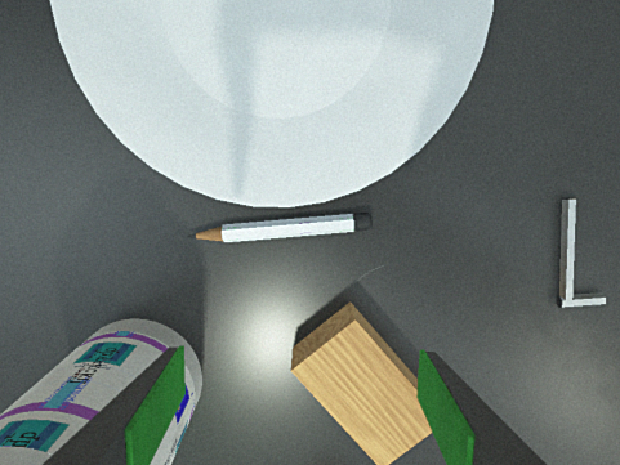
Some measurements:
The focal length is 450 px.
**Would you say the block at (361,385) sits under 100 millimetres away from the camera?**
no

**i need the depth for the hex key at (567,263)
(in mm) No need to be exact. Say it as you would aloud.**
two hundred ten millimetres

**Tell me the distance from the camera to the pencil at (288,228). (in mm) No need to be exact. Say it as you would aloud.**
two hundred three millimetres

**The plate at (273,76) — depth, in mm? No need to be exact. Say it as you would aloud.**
one hundred ninety-four millimetres

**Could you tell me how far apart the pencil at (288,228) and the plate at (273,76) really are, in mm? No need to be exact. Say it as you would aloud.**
sixty-seven millimetres

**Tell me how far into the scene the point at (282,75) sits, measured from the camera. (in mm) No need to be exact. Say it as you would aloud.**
one hundred ninety-four millimetres

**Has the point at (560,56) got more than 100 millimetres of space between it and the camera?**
yes

